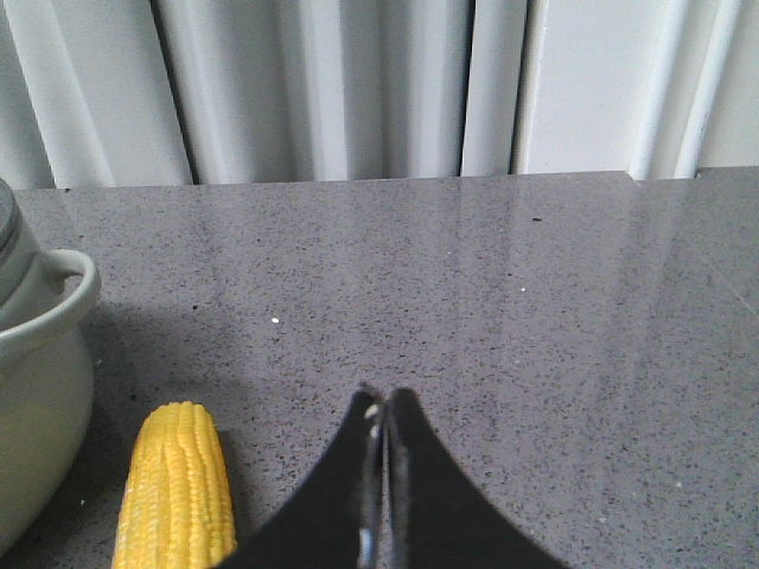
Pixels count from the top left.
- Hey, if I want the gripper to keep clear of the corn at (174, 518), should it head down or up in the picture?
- Up
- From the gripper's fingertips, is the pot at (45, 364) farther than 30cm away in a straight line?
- No
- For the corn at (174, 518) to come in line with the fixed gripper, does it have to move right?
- Yes
